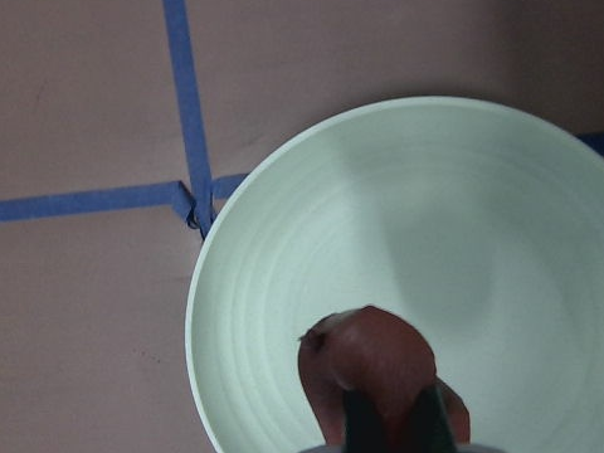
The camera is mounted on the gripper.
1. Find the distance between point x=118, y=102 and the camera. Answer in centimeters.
26.6 centimeters
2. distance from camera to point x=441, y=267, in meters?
0.248 meters
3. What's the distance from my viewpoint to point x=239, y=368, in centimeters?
26.2 centimeters
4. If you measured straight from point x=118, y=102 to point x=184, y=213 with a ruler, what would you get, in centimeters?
5.7 centimeters
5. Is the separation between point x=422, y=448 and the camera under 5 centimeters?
No
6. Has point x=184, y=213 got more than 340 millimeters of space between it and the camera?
No
